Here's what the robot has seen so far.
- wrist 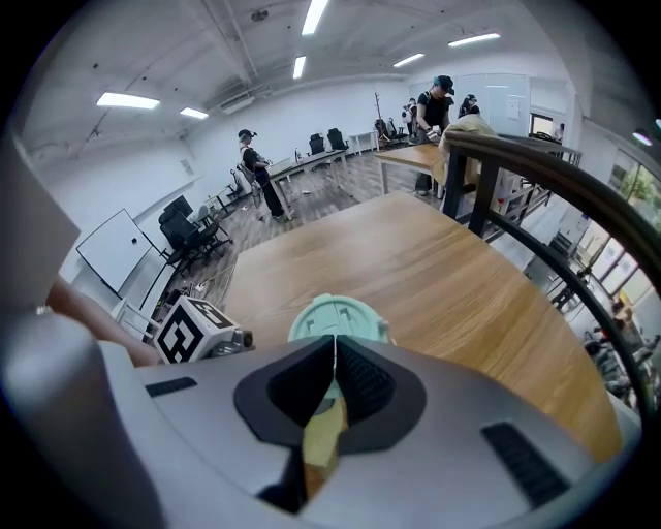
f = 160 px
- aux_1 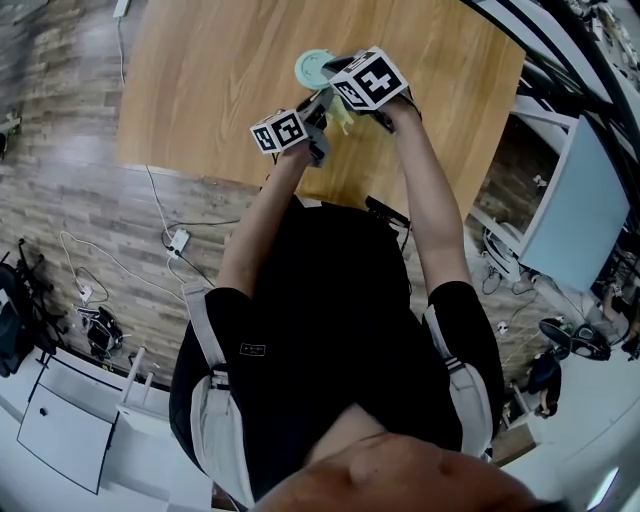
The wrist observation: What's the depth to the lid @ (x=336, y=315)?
0.15 m.
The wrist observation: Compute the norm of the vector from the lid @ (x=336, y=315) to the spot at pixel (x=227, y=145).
5.95 m.
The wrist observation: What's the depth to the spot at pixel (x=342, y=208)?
2.32 m.
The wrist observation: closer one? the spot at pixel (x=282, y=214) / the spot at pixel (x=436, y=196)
The spot at pixel (x=436, y=196).
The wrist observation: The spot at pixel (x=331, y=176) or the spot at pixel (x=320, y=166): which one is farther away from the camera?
The spot at pixel (x=320, y=166).
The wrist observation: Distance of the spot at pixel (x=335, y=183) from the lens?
3.23 m.
